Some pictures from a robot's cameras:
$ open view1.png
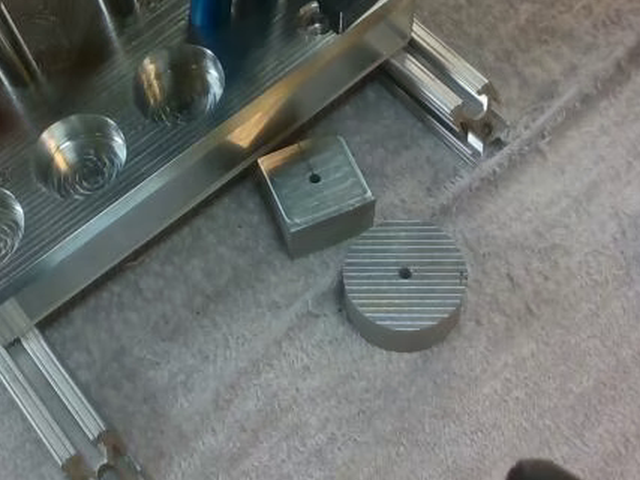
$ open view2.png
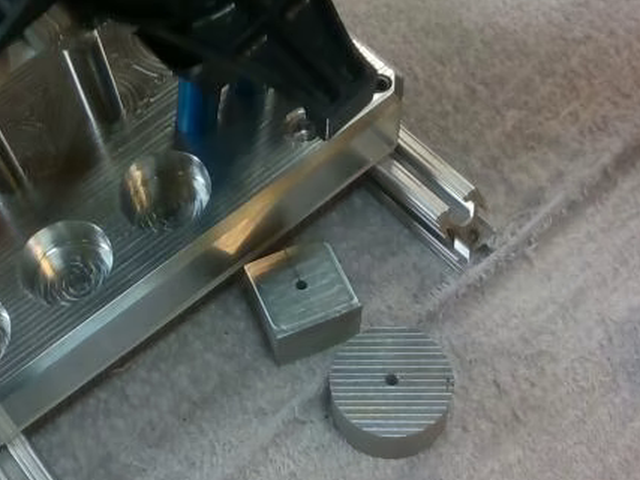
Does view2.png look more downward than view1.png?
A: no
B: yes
A
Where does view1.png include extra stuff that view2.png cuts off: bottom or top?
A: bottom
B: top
A
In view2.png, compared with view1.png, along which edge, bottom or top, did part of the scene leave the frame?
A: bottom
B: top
A
